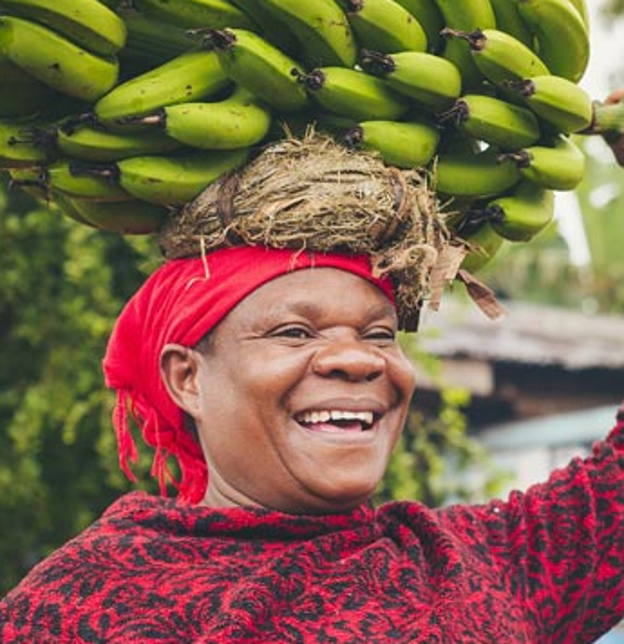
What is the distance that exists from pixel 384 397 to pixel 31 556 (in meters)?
3.42

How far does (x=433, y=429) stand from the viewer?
18.3 ft

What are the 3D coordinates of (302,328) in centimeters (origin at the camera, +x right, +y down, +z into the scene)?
(-1, 1, 213)

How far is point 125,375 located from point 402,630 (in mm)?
625

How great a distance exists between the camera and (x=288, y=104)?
2.14 m

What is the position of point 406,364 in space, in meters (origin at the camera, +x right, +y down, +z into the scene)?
(0.14, 0.06, 2.20)

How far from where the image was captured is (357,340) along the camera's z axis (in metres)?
2.15

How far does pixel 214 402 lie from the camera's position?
7.09ft

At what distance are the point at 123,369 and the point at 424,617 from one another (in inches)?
24.8

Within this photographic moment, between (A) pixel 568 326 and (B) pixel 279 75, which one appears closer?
(B) pixel 279 75

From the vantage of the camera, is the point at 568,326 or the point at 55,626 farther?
the point at 568,326

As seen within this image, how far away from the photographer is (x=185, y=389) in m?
2.21

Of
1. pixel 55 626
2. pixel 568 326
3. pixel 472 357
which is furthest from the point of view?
pixel 568 326

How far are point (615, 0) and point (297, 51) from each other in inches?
643

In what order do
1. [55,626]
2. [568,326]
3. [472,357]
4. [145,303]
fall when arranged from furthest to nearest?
[568,326]
[472,357]
[145,303]
[55,626]

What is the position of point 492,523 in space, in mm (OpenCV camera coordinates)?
(285, 318, 2327)

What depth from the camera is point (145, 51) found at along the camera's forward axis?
7.12 ft

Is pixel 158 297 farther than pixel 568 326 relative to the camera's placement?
No

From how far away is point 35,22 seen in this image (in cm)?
201

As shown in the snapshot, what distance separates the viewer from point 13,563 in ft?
17.5

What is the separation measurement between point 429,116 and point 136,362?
59 centimetres

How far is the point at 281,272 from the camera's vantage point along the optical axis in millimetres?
2118

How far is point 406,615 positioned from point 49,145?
2.73ft
